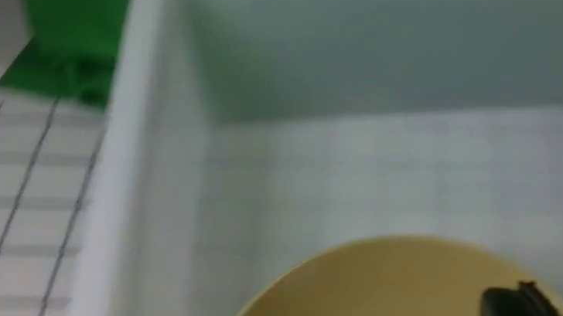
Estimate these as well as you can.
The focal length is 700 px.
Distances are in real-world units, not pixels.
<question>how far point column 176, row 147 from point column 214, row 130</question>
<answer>9.5 cm</answer>
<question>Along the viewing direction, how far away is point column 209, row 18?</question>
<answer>53.6 cm</answer>
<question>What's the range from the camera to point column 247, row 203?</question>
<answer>57.0 cm</answer>
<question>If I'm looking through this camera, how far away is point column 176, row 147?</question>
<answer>52.9 cm</answer>
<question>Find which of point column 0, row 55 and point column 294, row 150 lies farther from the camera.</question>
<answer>Point column 0, row 55</answer>
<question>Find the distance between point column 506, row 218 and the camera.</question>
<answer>54.9 cm</answer>
